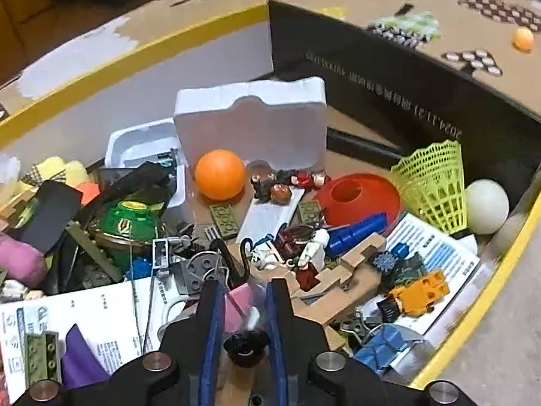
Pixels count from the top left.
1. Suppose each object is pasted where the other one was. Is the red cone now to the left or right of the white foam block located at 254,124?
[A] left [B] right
A
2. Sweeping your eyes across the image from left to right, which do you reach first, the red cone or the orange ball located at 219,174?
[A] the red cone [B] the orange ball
B
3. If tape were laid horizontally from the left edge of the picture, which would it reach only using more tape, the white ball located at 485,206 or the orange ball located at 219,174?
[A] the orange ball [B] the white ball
B
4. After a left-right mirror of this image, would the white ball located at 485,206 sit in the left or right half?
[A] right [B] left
B
